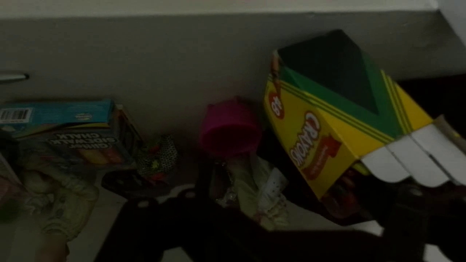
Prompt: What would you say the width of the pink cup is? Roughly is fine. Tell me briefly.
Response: Just about 0.05 metres.

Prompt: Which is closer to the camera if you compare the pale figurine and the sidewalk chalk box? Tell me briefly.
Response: Pretty sure it's the sidewalk chalk box.

